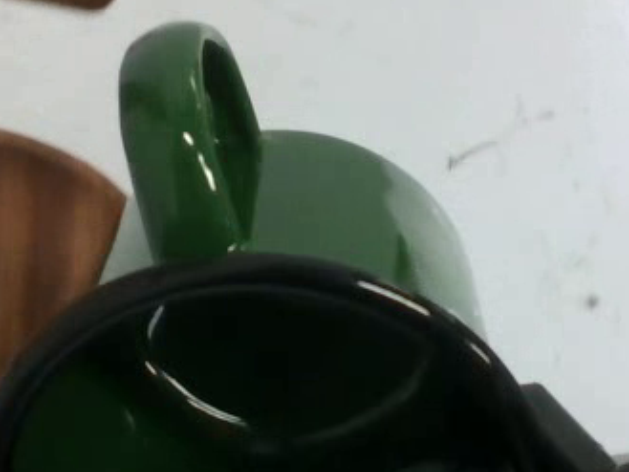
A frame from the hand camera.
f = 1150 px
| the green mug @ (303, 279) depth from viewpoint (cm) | 15.9 |
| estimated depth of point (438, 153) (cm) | 43.5 |
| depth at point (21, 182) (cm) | 35.8 |
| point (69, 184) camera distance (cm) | 36.0 |
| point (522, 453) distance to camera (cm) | 16.8 |
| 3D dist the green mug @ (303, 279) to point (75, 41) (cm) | 29.1 |
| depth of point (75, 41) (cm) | 42.7 |
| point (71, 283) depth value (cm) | 35.3 |
